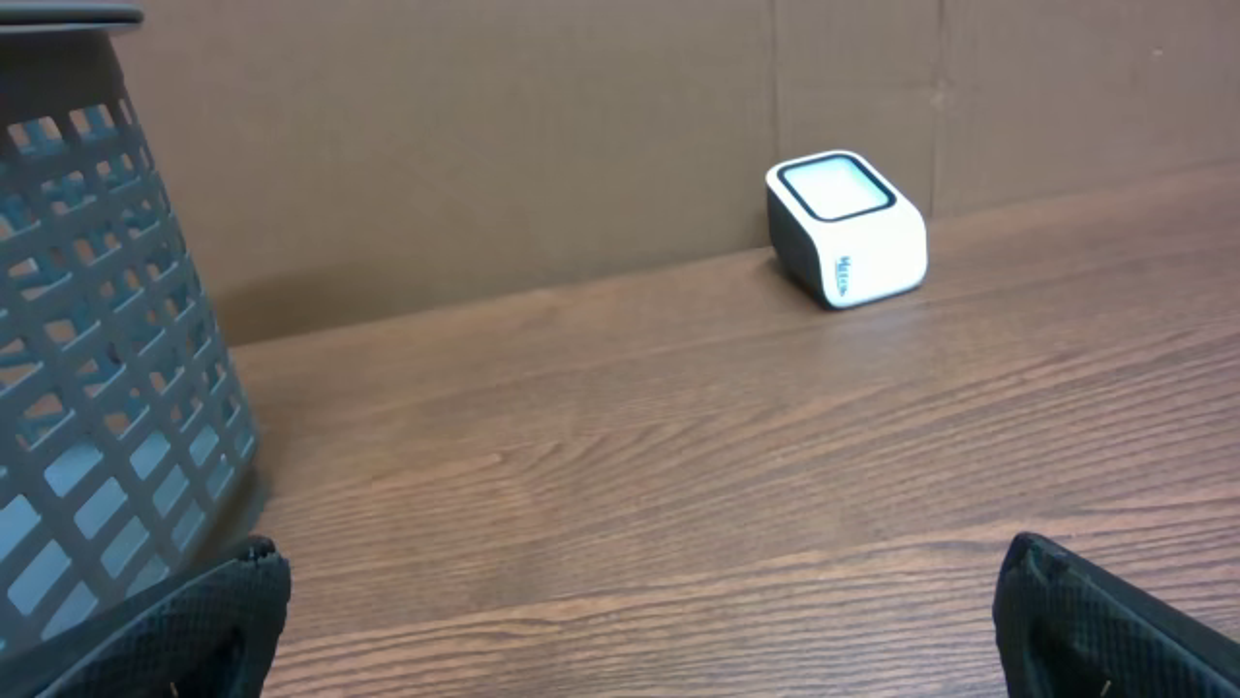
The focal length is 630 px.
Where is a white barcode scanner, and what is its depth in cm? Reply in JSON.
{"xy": [845, 229], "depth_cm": 46.5}
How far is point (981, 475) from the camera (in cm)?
31.7
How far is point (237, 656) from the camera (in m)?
0.087
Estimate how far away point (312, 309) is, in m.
0.652
